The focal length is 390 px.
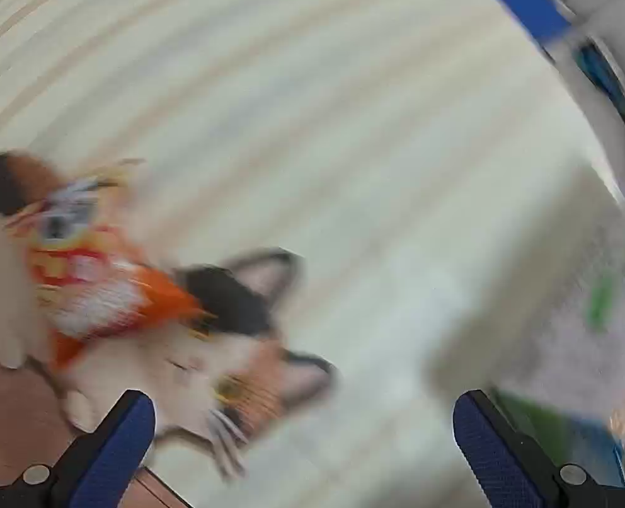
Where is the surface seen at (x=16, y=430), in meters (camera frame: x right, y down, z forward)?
(-0.176, 0.101, 0.162)

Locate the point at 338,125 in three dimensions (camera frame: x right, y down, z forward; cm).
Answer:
(1.6, -7.7, 22.3)

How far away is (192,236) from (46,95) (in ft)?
0.44

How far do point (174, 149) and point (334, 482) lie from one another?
0.21 meters

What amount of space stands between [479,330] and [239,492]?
0.592ft

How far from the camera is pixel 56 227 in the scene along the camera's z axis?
16.2cm

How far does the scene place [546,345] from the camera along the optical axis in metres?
0.23

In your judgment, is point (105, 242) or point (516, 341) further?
point (516, 341)

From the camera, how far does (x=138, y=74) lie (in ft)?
0.65

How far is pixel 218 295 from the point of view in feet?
0.65

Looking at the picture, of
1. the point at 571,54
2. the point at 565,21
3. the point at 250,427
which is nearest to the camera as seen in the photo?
the point at 250,427

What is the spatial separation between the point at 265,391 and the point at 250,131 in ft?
0.47

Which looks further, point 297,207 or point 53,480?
point 297,207

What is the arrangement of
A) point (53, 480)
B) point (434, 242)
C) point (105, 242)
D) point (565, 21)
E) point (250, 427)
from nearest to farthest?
1. point (53, 480)
2. point (105, 242)
3. point (250, 427)
4. point (434, 242)
5. point (565, 21)

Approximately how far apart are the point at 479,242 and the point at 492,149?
0.231 ft

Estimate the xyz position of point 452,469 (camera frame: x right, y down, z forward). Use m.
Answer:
(0.096, 0.144, 0.221)

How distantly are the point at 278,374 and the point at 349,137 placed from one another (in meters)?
0.14

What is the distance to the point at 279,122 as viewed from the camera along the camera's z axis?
214mm

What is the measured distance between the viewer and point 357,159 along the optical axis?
223 millimetres

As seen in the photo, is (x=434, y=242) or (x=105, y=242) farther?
(x=434, y=242)

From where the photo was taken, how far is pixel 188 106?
7.99 inches

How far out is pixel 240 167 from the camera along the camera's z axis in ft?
0.68

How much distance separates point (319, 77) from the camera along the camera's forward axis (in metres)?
0.22
